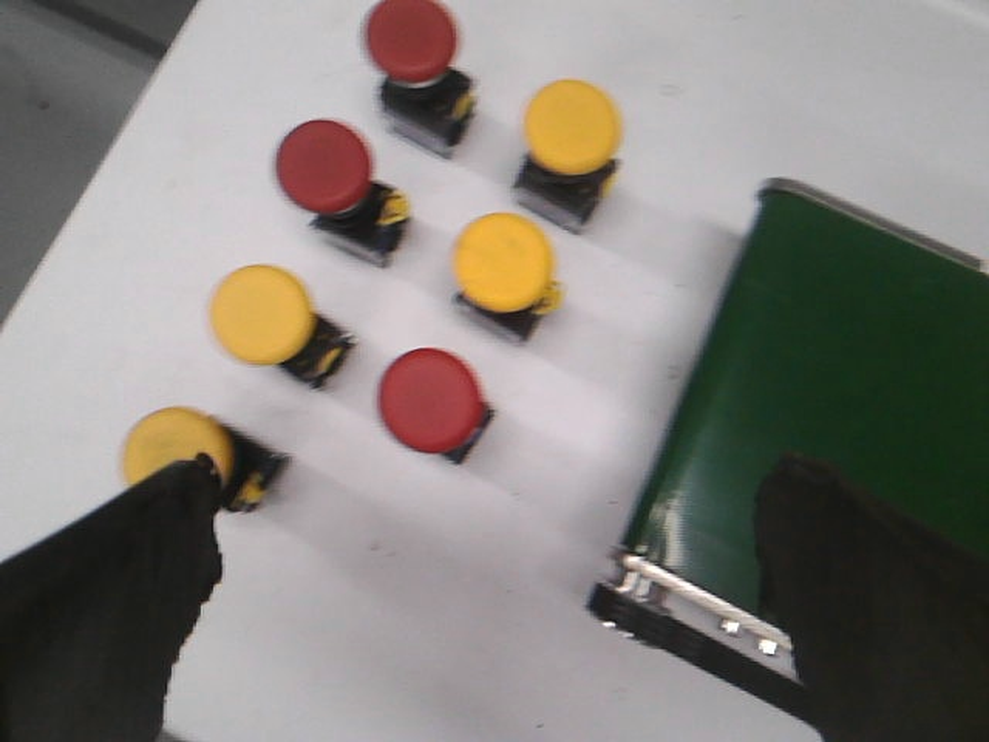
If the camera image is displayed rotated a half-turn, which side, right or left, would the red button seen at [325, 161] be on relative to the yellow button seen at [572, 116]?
right
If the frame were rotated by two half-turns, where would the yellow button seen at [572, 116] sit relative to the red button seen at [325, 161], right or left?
right
